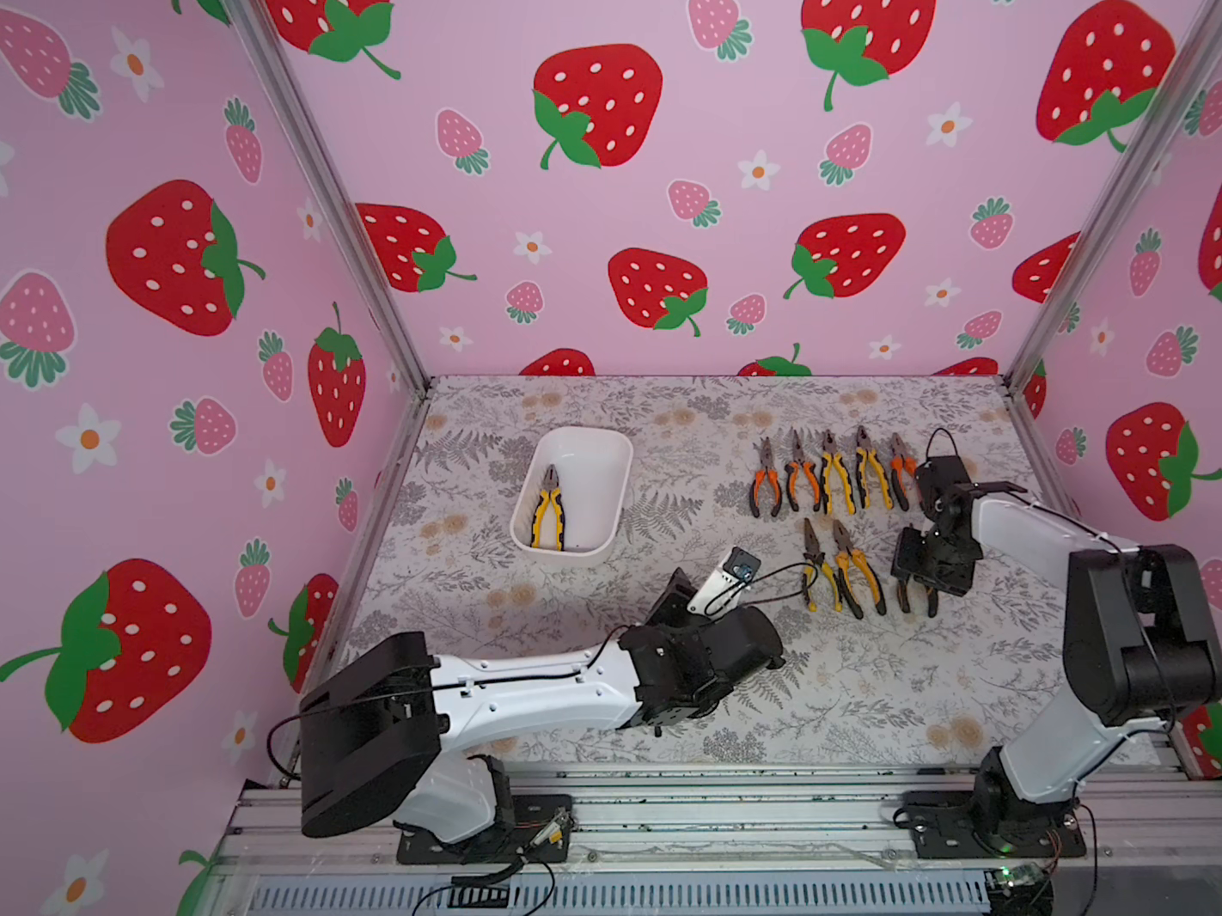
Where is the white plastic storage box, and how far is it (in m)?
(593, 465), 1.091 m
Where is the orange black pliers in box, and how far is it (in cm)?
(791, 470), 108.8 cm
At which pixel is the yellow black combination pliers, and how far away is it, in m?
(551, 493), 1.048 m
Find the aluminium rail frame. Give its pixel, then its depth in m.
(711, 843), 0.746 m
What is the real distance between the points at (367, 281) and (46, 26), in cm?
51.6
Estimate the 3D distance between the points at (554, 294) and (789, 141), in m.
0.469
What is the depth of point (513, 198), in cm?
98.2
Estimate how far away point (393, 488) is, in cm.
111.8
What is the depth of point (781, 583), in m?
0.961
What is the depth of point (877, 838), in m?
0.752
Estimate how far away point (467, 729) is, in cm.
44.3
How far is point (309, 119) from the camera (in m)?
0.869
